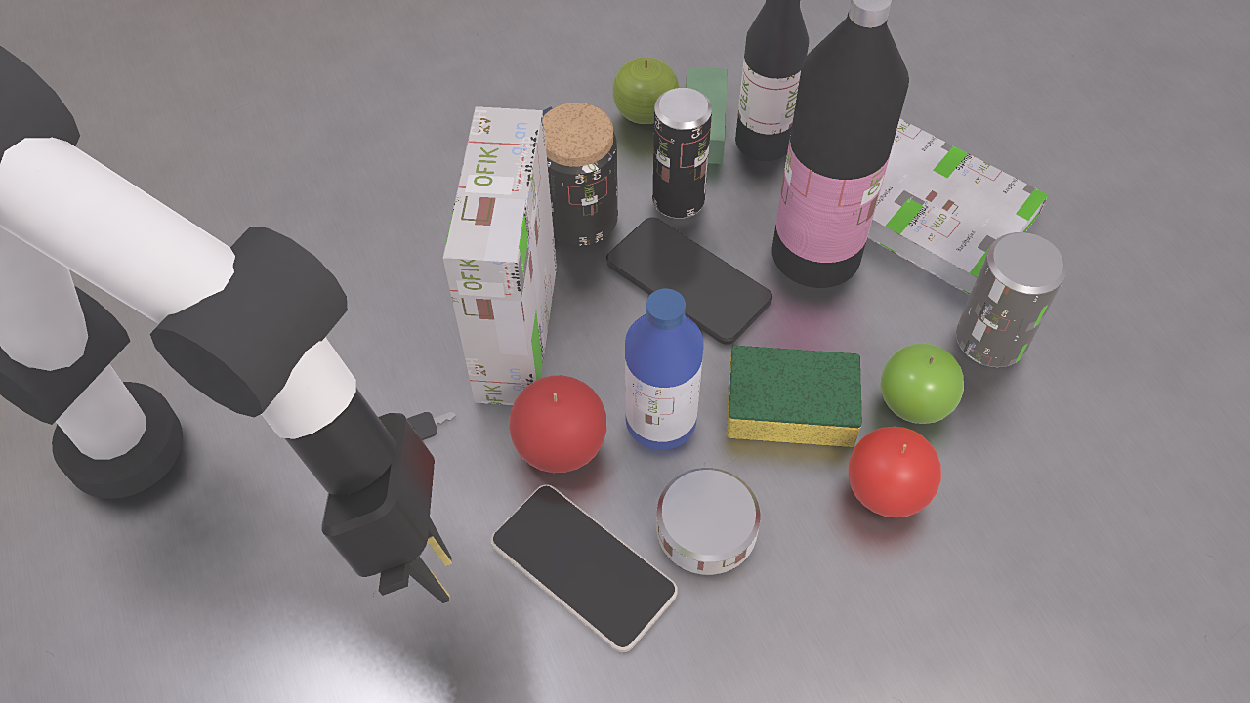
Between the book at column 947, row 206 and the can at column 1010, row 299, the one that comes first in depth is the can.
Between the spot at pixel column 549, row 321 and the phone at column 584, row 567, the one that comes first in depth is the phone at column 584, row 567.
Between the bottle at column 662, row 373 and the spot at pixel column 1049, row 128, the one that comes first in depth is the bottle at column 662, row 373.
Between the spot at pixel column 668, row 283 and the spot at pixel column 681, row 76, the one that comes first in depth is the spot at pixel column 668, row 283.
